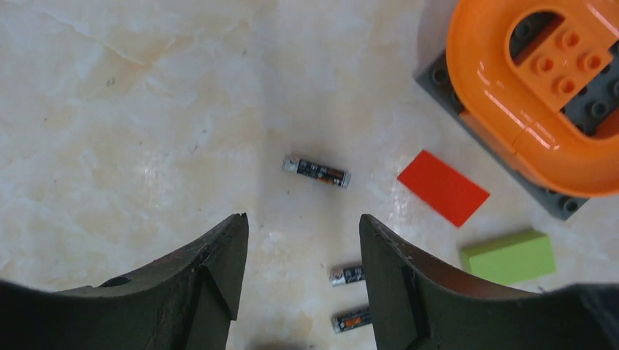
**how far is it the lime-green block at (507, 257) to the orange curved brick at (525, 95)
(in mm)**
I get 98 millimetres.

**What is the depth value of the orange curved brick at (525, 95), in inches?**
Close to 6.5 inches.

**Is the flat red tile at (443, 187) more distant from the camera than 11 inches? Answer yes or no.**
no

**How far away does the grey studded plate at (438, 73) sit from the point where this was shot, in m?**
The depth is 0.180 metres.

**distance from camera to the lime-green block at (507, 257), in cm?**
19.4 centimetres or so.

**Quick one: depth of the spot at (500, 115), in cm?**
I'd estimate 16.8 centimetres.

